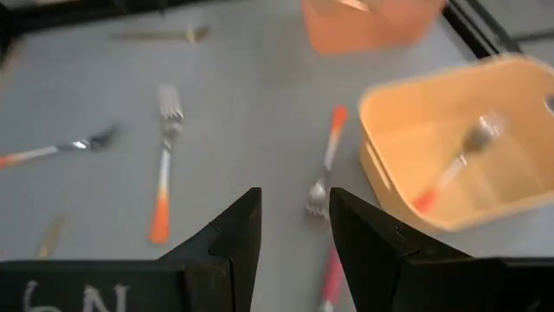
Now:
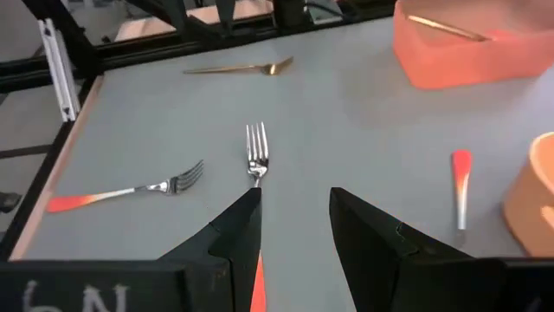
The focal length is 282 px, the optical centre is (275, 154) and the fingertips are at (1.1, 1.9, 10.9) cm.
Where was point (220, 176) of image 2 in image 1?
[136, 133]
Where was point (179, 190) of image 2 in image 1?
[98, 147]
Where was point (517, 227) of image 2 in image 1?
[367, 172]
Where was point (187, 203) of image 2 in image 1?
[105, 158]
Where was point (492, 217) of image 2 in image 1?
[352, 161]
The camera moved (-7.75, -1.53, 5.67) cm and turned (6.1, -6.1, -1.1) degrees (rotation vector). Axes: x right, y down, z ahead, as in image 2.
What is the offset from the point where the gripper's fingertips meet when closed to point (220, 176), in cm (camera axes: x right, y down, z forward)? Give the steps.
In image 1: (136, 133)
Lens distortion: small
With the camera's turn undone = (136, 133) rotated by (-6.1, 6.1, 1.1) degrees = (172, 161)
Shift in x = 172 − 220 = -48 px
Pixels from centre = 172 − 275 = -103 px
Depth = (focal length × move right − pixels from centre × move ahead) ÷ shift = (282 × (-7.75) − (-103) × 5.67) ÷ (-48) = (-2185.5 − (-584.01)) ÷ (-48) = -1601.49 ÷ (-48) = 33.4 cm
Right of the camera = (x − centre x) × depth ÷ focal length = (220 − 275) × 33.4 ÷ 282 = -6.5 cm
Down from the camera = (y − centre y) × depth ÷ focal length = (176 − 154) × 33.4 ÷ 282 = 2.6 cm
Offset = (right, down, depth) − fingertips = (-6.5, 2.6, 33.4) − (1.1, 1.9, 10.9) = (-7.6, 0.7, 22.5) cm
Would the fingertips close on that exact spot? no
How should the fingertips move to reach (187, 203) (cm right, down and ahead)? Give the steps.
In image 1: (105, 158)
Lens distortion: small
With the camera's turn undone = (105, 158) rotated by (-6.1, 6.1, 1.1) degrees = (142, 184)
Shift in x = 142 − 187 = -45 px
Pixels from centre = 142 − 275 = -133 px
Depth = (focal length × move right − pixels from centre × move ahead) ÷ shift = (282 × (-7.75) − (-133) × 5.67) ÷ (-45) = (-2185.5 − (-754.11)) ÷ (-45) = -1431.39 ÷ (-45) = 31.8 cm
Right of the camera = (x − centre x) × depth ÷ focal length = (187 − 275) × 31.8 ÷ 282 = -9.9 cm
Down from the camera = (y − centre y) × depth ÷ focal length = (203 − 154) × 31.8 ÷ 282 = 5.5 cm
Offset = (right, down, depth) − fingertips = (-9.9, 5.5, 31.8) − (1.1, 1.9, 10.9) = (-11.0, 3.6, 20.9) cm
Would the fingertips close on that exact spot? no
